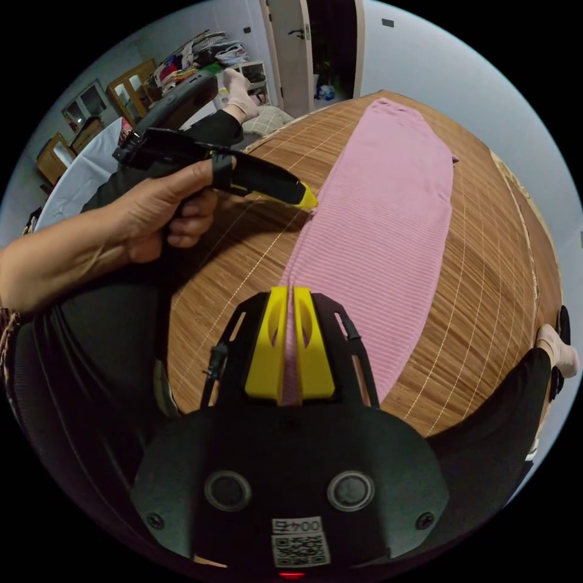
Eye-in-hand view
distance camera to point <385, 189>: 0.214m
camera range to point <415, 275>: 0.186m
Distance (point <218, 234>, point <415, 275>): 0.278m
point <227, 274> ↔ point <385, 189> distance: 0.271m
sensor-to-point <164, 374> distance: 0.194m
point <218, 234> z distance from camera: 0.228m
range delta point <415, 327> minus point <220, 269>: -0.040m
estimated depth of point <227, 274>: 0.213m
